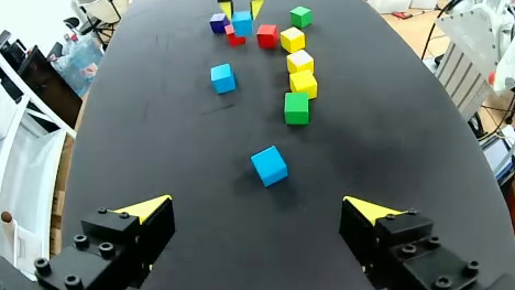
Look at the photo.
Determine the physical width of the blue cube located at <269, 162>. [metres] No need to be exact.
0.03 metres.
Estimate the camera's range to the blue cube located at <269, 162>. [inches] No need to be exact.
10 inches.
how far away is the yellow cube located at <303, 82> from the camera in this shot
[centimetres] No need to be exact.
31 centimetres.
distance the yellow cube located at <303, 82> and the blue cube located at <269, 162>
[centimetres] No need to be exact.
12 centimetres.
